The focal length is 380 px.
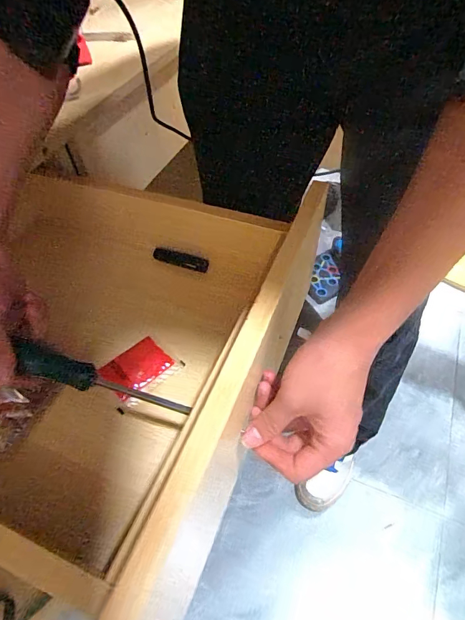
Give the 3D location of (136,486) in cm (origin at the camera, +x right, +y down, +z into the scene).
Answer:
(-8.2, 15.0, 32.3)

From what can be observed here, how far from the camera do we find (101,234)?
435 millimetres

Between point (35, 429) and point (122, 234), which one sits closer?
point (35, 429)

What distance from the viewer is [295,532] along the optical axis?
815 mm

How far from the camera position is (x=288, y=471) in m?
0.275

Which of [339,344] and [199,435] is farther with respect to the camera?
[339,344]

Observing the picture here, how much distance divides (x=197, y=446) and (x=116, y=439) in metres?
0.158

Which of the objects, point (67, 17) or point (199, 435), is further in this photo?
point (67, 17)

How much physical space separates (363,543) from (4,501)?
0.763 m

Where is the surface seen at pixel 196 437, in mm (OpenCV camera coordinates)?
(-21, 76, 225)

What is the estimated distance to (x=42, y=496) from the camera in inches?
12.49

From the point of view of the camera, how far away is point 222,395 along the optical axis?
241mm

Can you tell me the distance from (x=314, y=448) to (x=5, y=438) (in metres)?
0.272

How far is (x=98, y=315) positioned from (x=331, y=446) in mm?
289

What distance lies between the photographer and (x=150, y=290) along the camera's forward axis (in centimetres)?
48.0

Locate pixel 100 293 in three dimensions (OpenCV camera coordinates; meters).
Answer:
(-0.151, -0.019, 0.432)

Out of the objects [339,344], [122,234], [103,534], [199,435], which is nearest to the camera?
[199,435]

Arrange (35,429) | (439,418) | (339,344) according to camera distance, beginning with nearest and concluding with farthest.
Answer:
(339,344) < (35,429) < (439,418)

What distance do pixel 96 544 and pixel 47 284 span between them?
0.237m

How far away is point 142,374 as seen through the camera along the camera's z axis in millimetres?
383

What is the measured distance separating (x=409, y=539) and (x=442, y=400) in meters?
0.350

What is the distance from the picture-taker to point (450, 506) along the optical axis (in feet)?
2.685

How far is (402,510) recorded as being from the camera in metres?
0.834
